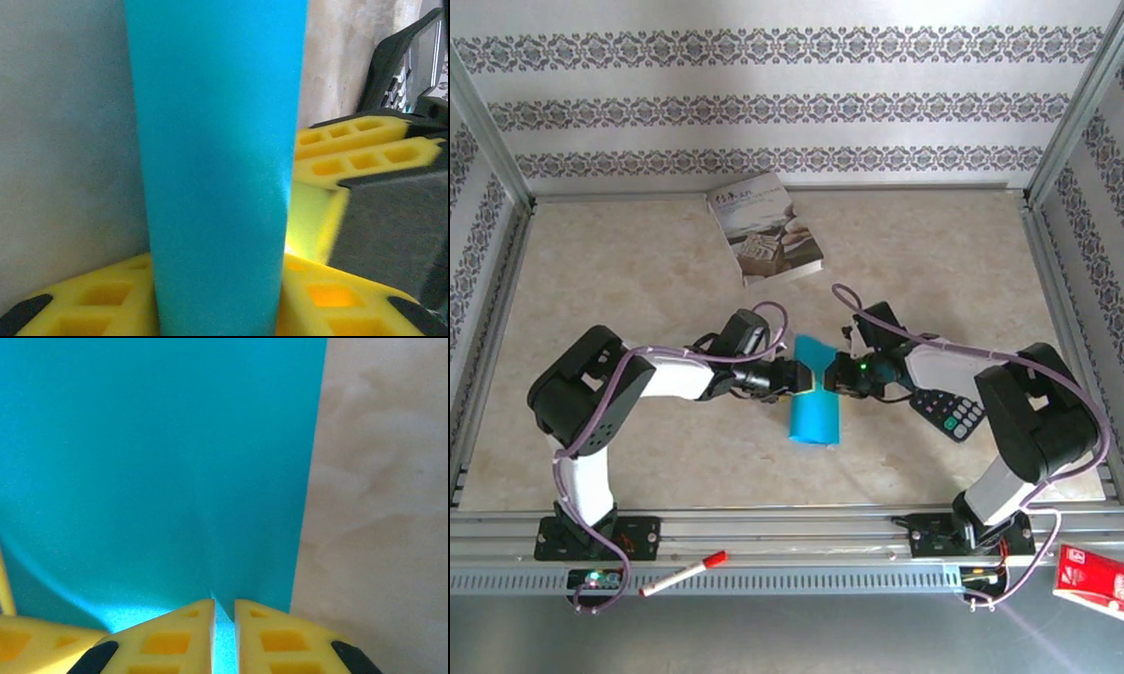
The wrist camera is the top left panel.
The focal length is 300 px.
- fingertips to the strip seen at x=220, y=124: 0.059m
